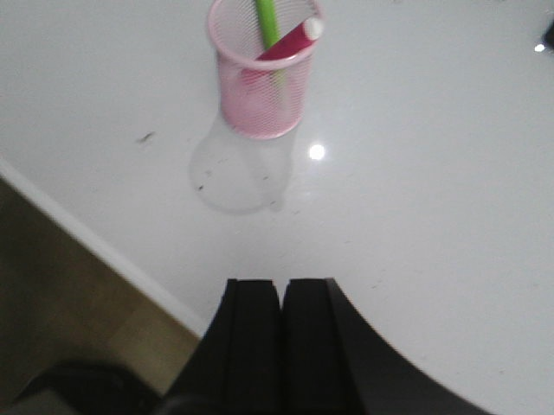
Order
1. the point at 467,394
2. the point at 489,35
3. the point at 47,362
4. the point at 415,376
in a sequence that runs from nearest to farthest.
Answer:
the point at 415,376
the point at 467,394
the point at 489,35
the point at 47,362

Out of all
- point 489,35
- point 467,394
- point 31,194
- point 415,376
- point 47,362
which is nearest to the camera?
point 415,376

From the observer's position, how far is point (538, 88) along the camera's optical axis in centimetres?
43.5

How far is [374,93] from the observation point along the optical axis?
426 millimetres

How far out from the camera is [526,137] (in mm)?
408

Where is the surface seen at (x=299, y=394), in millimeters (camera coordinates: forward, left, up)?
(78, -5, -36)

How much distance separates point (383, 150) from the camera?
0.397 meters

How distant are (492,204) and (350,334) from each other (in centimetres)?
33.6

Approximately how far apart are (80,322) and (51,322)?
0.226ft

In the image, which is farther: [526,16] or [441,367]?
[526,16]

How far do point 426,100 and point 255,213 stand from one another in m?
0.208

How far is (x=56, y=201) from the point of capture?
14.37 inches

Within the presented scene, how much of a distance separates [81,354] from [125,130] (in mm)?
826

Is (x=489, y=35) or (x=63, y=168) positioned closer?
(x=63, y=168)

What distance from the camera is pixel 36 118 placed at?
40.1 centimetres

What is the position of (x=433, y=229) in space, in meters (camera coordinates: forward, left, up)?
(0.363, -0.135, -0.027)

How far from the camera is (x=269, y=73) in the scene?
319 millimetres

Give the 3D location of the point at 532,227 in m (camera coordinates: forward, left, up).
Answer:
(0.366, -0.220, -0.026)

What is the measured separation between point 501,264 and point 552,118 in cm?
17.1

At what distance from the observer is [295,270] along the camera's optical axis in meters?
0.343

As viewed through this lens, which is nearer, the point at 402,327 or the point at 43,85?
the point at 402,327

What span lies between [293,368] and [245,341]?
0.038 ft

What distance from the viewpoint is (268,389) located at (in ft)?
0.250
